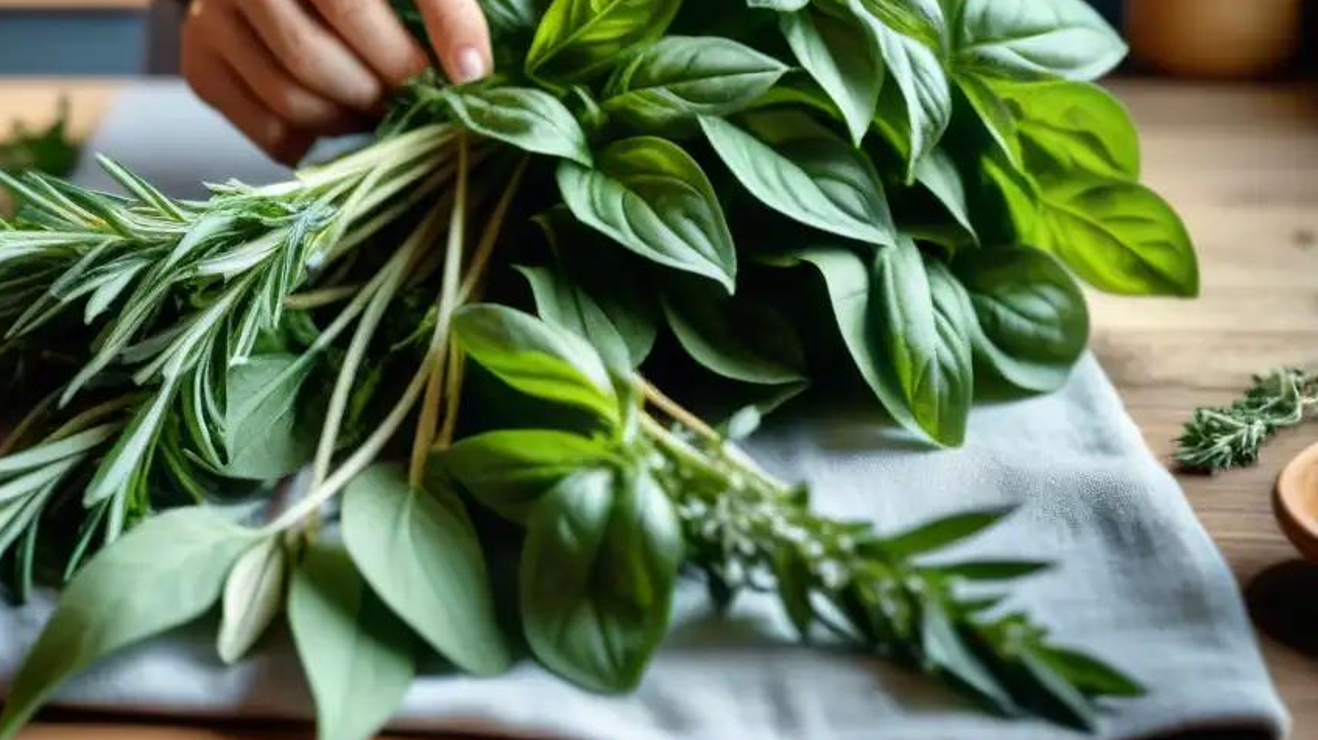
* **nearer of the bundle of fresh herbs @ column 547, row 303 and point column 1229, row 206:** the bundle of fresh herbs @ column 547, row 303
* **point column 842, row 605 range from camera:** 68 centimeters
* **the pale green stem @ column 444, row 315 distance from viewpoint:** 78 centimeters
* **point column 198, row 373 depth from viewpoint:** 74 centimeters
